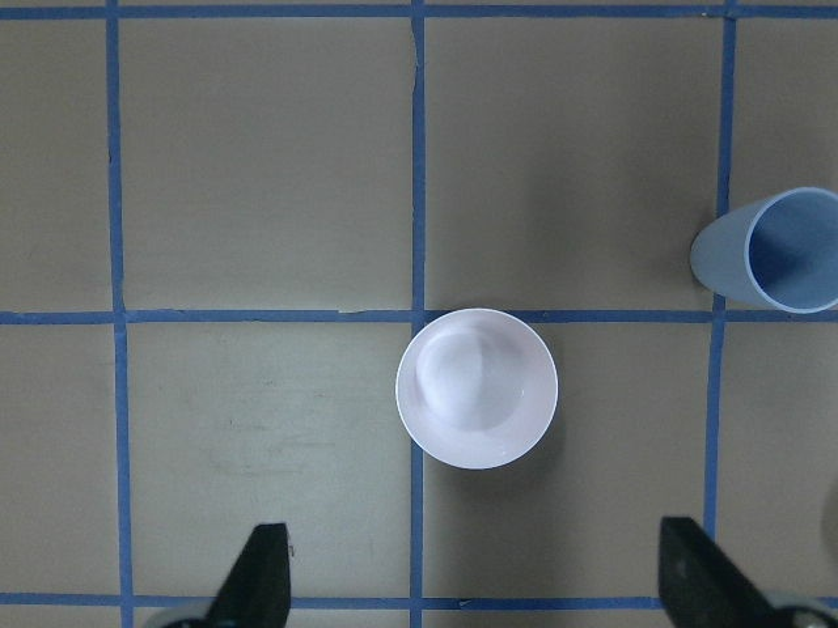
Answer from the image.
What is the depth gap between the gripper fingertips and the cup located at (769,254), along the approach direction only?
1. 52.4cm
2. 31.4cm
2.
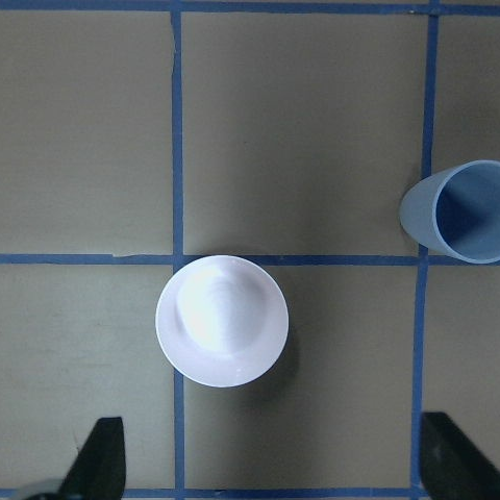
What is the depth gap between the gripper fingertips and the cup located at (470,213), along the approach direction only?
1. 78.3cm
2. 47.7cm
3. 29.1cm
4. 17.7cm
3.
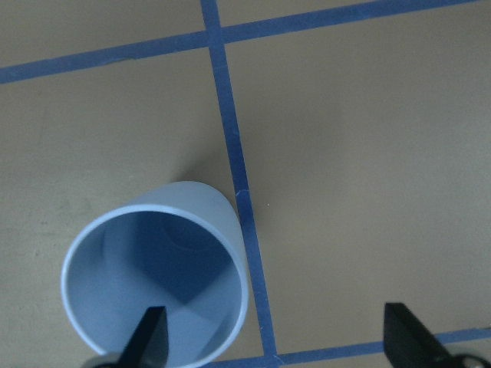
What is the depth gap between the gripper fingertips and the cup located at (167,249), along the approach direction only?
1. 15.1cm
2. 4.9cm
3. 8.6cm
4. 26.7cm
3.
